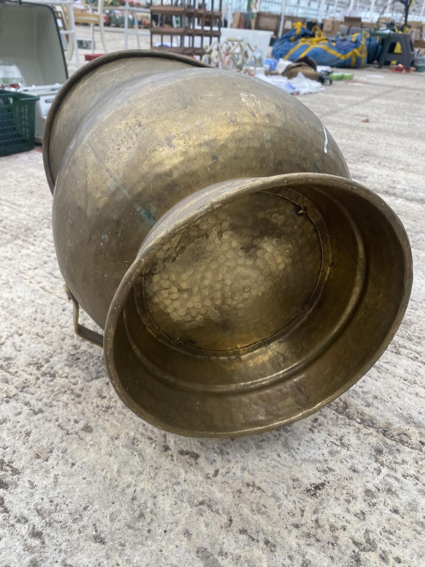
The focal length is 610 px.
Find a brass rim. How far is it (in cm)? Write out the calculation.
Position in the image: (199, 211)
Edge pixels: (106, 361), (394, 213)
Apparent span = √((394 − 106)² + (361 − 213)²) = 324 px
Real span ≈ 24.2 cm
Depth = focal length × real span ÷ apparent span = 610 × 24.2 ÷ 324 = 45.6 cm
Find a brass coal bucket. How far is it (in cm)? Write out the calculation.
Position in the image: (216, 244)
Edge pixels: (86, 65), (333, 397)
Apparent span = √((333 − 86)² + (397 − 65)²) = 414 px
Real span ≈ 37.2 cm
Depth = focal length × real span ÷ apparent span = 610 × 37.2 ÷ 414 = 54.8 cm
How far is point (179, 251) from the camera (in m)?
0.521
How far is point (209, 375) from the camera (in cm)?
59.9
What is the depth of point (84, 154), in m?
0.544
